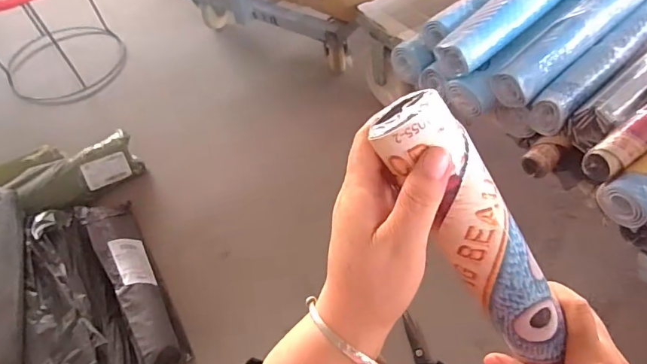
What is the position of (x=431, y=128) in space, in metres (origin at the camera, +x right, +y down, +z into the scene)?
(0.061, -0.029, 0.241)

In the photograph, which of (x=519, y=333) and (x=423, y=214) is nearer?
(x=423, y=214)

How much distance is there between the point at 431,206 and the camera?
23.8cm

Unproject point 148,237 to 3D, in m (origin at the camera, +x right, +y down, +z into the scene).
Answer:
(-0.402, 0.131, 1.057)

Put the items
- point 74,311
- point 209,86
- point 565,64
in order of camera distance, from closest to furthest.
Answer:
point 565,64, point 74,311, point 209,86

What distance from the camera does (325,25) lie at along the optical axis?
1220mm

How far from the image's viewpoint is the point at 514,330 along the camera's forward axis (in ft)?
1.013

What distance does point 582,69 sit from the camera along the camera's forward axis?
2.304ft

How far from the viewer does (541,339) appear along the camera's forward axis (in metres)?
0.307

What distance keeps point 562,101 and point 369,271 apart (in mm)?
567

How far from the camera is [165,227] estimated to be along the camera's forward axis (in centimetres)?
106.9

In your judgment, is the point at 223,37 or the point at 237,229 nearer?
the point at 237,229

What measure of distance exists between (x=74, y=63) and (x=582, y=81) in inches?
55.57

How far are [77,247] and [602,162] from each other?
1.013m

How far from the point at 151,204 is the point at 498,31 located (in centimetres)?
86.6

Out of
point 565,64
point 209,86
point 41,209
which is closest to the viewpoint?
point 565,64

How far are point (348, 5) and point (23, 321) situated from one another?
98.5 cm

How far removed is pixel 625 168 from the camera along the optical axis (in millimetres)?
582

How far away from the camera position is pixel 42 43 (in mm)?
1423

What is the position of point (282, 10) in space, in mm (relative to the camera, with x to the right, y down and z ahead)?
(-111, -477, 1267)

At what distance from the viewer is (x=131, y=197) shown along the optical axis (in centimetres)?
112.5

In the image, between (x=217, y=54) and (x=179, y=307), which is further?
(x=217, y=54)

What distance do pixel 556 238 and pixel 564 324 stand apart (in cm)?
67.3
